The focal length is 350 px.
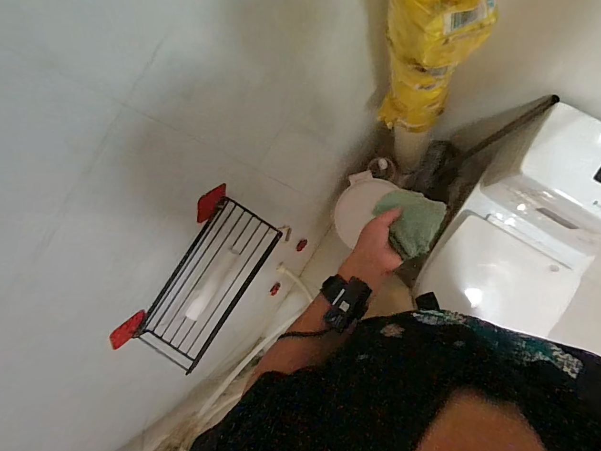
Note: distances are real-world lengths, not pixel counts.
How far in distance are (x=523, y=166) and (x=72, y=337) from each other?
0.799 m

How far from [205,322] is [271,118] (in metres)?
0.368

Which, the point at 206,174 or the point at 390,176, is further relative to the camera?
the point at 390,176

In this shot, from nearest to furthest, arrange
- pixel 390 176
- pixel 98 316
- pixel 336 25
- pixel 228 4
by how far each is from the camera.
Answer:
pixel 228 4 → pixel 98 316 → pixel 336 25 → pixel 390 176

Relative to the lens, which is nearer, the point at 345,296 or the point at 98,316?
the point at 345,296

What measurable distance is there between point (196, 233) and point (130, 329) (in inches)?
7.48

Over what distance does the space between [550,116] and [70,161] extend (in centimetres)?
75.9

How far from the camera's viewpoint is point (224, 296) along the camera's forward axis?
63.0 cm

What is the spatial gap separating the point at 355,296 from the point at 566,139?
1.790 feet

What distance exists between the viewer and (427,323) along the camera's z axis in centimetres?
33.6

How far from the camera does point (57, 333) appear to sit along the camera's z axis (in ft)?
1.568

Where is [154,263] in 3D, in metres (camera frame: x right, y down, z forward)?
(-0.214, 0.057, 0.549)

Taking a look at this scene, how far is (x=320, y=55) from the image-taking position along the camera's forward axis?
60.0cm

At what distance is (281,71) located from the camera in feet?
1.788

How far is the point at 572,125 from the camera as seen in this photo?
0.626 meters

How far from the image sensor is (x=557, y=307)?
2.789 ft

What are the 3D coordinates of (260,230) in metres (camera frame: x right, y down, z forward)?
(-0.066, 0.010, 0.616)

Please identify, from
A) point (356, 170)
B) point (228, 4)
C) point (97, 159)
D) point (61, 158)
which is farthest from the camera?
point (356, 170)

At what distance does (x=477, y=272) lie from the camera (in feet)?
2.970

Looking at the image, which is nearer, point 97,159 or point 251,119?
point 97,159

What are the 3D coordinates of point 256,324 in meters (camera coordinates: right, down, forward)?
(-0.150, 0.346, 1.246)

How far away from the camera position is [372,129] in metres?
1.057

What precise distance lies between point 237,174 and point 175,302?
257 mm
